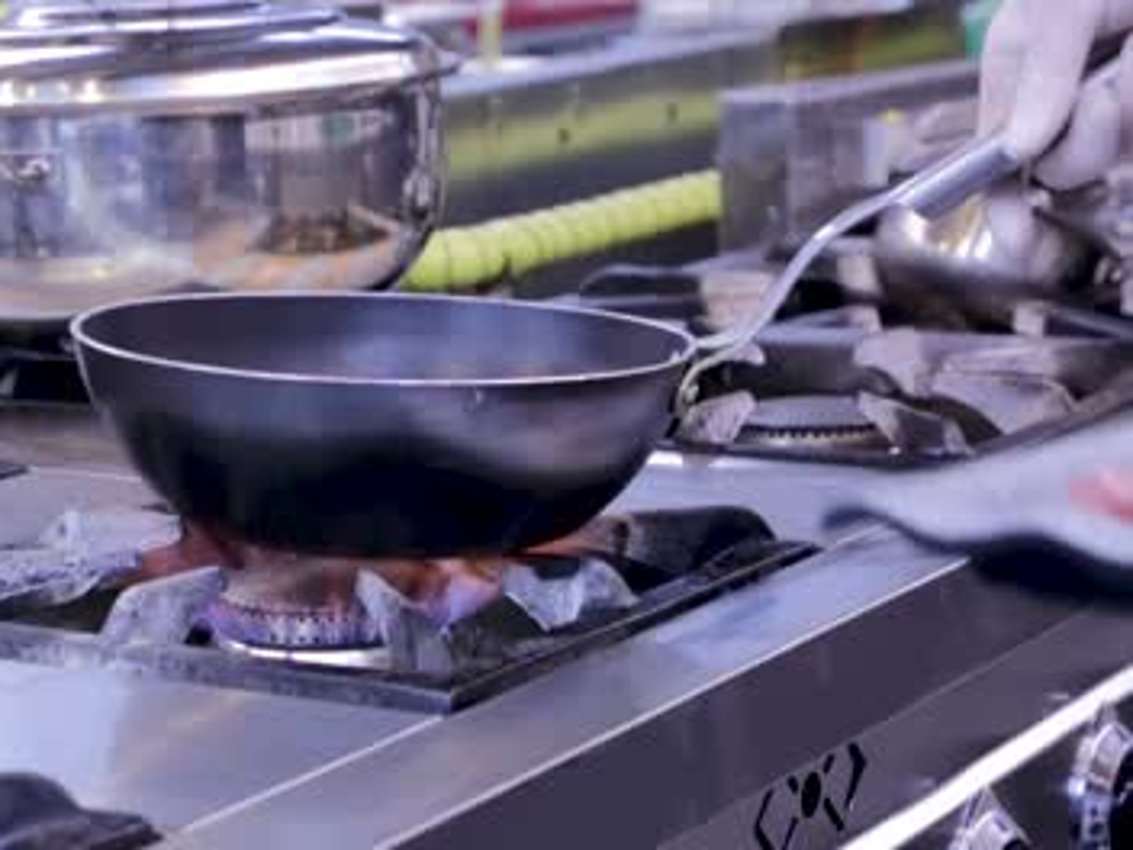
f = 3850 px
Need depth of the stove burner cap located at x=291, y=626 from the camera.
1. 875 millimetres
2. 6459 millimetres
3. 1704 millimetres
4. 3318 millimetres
3.
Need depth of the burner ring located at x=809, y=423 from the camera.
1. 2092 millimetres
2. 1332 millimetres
1.
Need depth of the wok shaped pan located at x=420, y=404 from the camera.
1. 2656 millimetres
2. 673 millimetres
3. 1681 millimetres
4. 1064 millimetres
3.
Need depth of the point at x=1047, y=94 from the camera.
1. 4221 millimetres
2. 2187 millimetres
2.
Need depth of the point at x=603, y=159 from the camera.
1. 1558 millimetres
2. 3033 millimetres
2.
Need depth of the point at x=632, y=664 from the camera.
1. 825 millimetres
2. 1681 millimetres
2.
